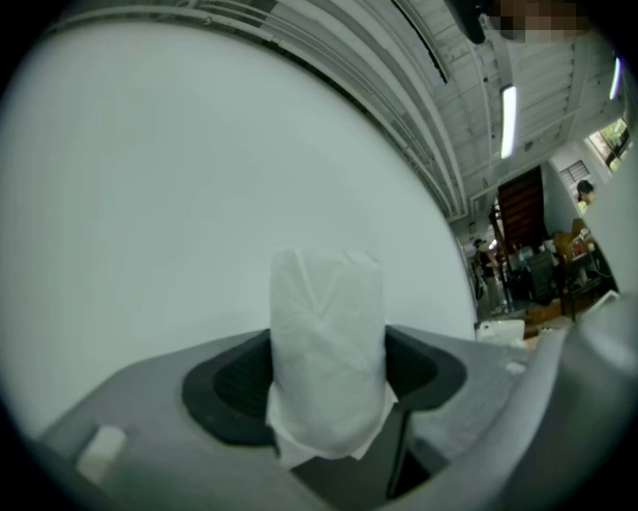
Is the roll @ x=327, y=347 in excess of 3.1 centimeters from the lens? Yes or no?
yes
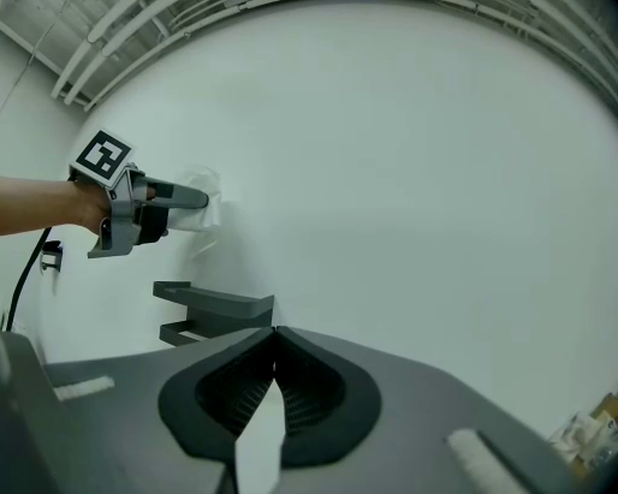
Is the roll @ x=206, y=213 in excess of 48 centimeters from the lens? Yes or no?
no
